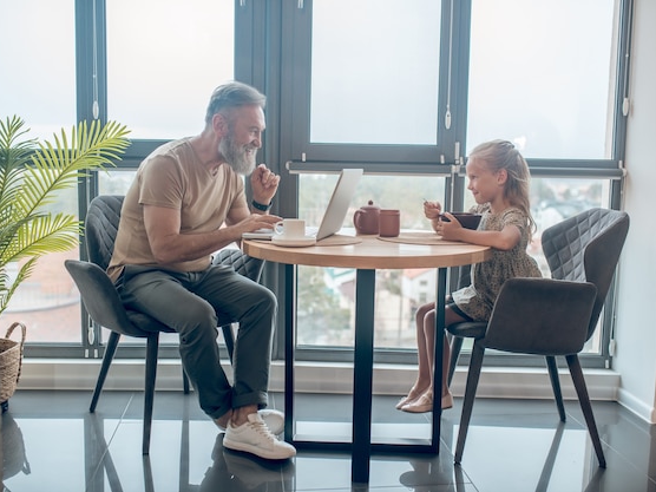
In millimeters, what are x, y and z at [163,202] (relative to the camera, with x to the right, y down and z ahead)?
(-575, -153, 2207)

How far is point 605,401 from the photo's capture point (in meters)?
2.89

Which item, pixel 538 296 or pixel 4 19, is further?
pixel 4 19

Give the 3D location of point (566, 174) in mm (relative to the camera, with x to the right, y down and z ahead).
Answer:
(1093, -329, 2899)

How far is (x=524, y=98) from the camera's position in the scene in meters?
2.92

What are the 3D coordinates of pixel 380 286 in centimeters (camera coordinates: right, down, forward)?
(25, 19, 305)

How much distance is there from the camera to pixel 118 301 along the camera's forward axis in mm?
2181

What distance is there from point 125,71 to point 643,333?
8.45 feet

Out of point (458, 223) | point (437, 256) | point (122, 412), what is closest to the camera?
point (437, 256)

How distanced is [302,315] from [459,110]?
1211mm

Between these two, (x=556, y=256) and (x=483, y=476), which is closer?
(x=483, y=476)

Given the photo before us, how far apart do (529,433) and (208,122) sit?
174cm

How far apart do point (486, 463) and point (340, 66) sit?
178cm

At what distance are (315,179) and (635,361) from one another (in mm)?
1640

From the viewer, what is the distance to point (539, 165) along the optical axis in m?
2.93

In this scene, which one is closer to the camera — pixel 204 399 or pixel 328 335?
pixel 204 399

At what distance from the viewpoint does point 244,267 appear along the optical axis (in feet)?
8.45

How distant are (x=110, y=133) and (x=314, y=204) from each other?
3.10ft

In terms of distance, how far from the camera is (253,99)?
2386 millimetres

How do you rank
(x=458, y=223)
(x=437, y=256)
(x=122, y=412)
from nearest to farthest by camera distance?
(x=437, y=256)
(x=458, y=223)
(x=122, y=412)

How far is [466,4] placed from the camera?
9.32ft

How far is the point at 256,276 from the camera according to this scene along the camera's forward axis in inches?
102

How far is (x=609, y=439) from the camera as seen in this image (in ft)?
8.04
